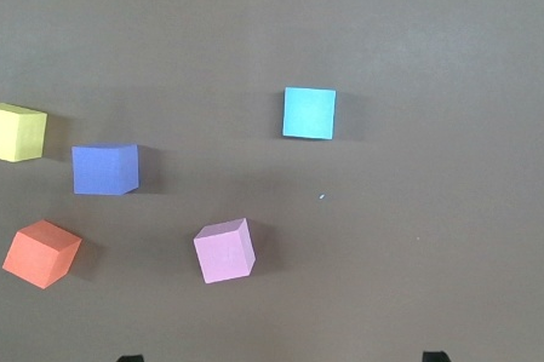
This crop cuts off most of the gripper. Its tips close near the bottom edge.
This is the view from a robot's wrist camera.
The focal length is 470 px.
### Estimate how far the small matte purple foam cube seen at (222, 243) sits to the left or right of the gripper tips.
1: 10.3 cm right
2: 10.3 cm left
2

### Depth reading at the small matte purple foam cube seen at (222, 243)?
1: 59.1 cm
2: 35.9 cm
1

